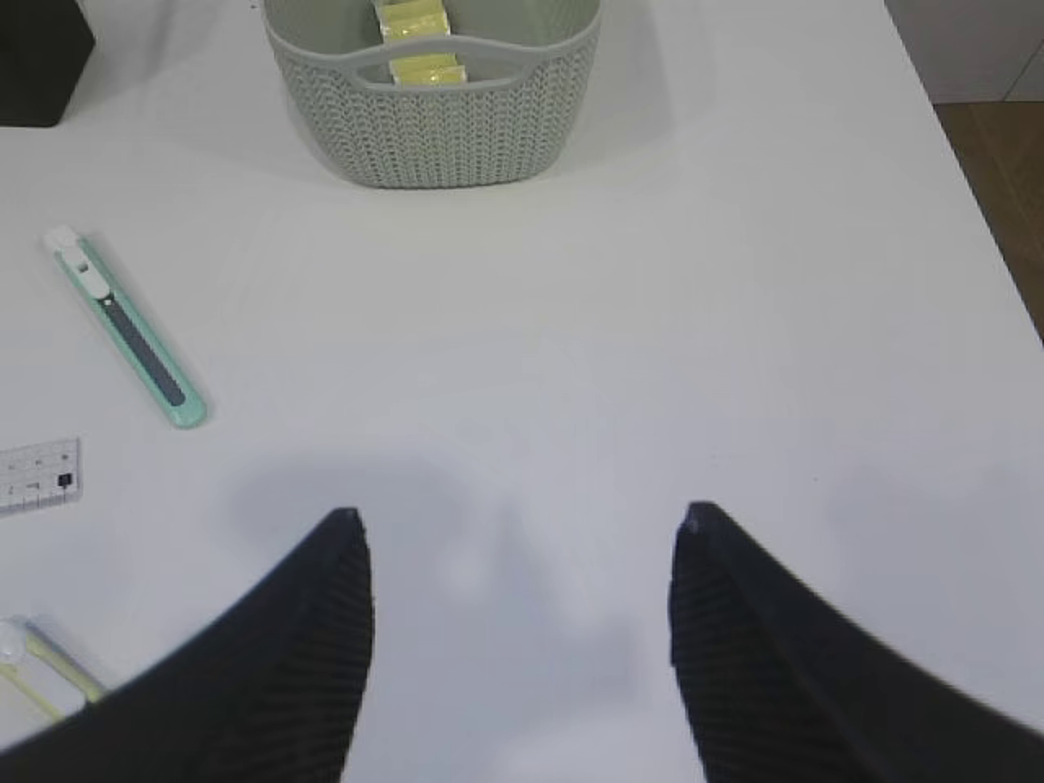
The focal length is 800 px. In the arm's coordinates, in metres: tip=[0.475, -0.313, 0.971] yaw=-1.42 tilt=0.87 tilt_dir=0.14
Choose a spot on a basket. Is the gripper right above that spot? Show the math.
Basket: at (495, 129)
Spot straight below the gripper: (502, 657)
Offset right in the image ≈ -0.003 m
Offset up in the image ≈ 0.226 m
Image right, in the arm's axes = (cos(yaw), sin(yaw)) = (cos(-1.42), sin(-1.42)) = (0.150, -0.989)
Image up, in the arm's axes = (-sin(yaw), cos(yaw)) = (0.989, 0.150)
Move = offset right · image right + offset up · image up = -0.003 · (0.150, -0.989) + 0.226 · (0.989, 0.150) = (0.223, 0.037) m
Target = tip + move = (0.475, -0.313) + (0.223, 0.037) = (0.698, -0.276) m
Length of the move = √(0.223² + 0.037²) = 0.226 m
Lined up (within 0.02 m)? 0.226 ≥ 0.02, so no
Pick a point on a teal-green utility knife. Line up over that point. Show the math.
Teal-green utility knife: at (142, 349)
Spot straight below the gripper: (502, 657)
Offset right in the image ≈ -0.156 m
Offset up in the image ≈ 0.129 m
Image right, in the arm's axes = (cos(yaw), sin(yaw)) = (cos(-1.42), sin(-1.42)) = (0.150, -0.989)
Image up, in the arm's axes = (-sin(yaw), cos(yaw)) = (0.989, 0.150)
Move = offset right · image right + offset up · image up = -0.156 · (0.150, -0.989) + 0.129 · (0.989, 0.150) = (0.104, 0.174) m
Target = tip + move = (0.475, -0.313) + (0.104, 0.174) = (0.579, -0.139) m
Length of the move = √(0.104² + 0.174²) = 0.203 m
Lined up already (within 0.02 m)? 0.203 ≥ 0.02, so no
